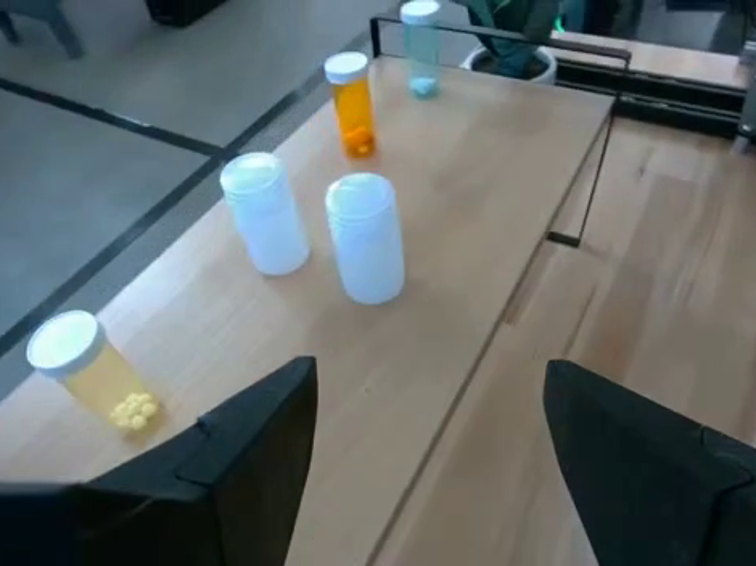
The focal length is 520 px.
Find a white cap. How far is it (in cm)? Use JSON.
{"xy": [66, 343], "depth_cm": 19.5}
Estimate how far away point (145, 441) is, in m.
0.23
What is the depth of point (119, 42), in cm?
293.2
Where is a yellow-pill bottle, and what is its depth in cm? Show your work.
Location: (346, 66)
Opposite edges: (344, 54), (355, 156)
Span in pixels = sqrt((355 - 344)^2 + (156 - 54)^2) = 103 px
Physical span ≈ 6.4 cm
Distance from the camera = focal length * physical span / span in pixels = 520 * 6.4 / 103 = 32.3 cm
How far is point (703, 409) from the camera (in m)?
0.37
